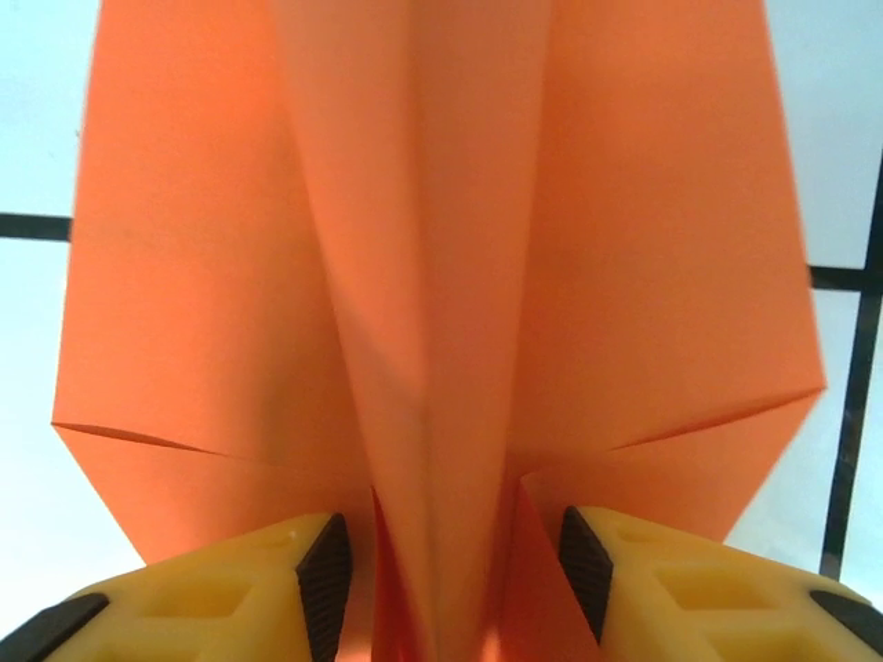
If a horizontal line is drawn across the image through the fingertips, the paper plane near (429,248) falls above it.
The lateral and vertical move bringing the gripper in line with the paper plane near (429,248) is 0.4 centimeters to the left and 4.8 centimeters up.
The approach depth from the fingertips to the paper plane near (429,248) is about 1.0 centimeters.
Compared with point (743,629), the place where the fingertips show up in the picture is higher.
